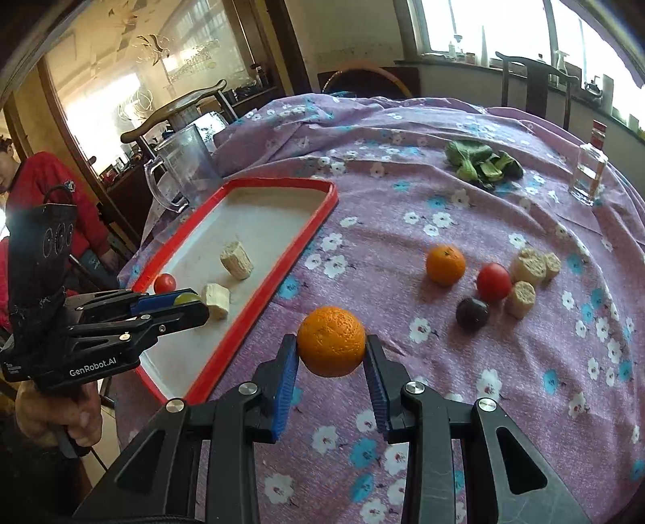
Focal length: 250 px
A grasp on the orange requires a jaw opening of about 3.2 cm.
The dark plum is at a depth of 16.4 cm.
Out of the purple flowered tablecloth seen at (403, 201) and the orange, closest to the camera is the orange.
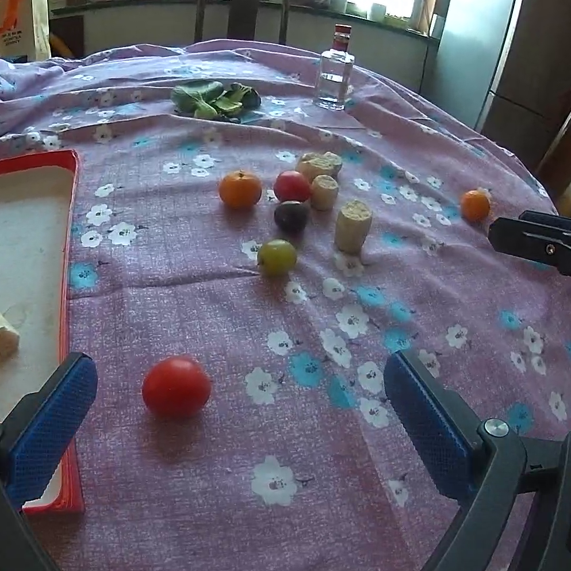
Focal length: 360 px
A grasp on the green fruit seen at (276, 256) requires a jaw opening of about 2.7 cm.
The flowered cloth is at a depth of 16.9 cm.
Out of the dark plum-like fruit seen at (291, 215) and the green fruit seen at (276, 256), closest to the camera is the green fruit.
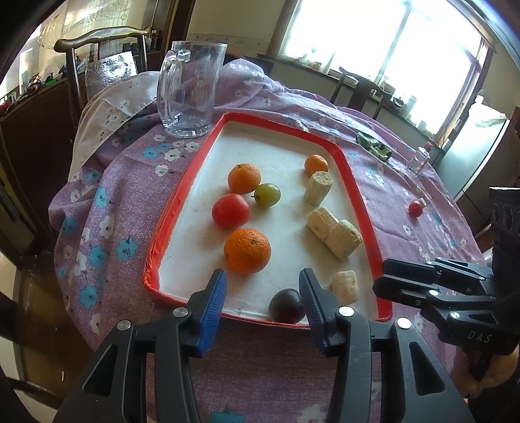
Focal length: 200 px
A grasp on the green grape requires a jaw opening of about 2.9 cm.
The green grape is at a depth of 20.5 cm.
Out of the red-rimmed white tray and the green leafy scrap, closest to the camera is the red-rimmed white tray.
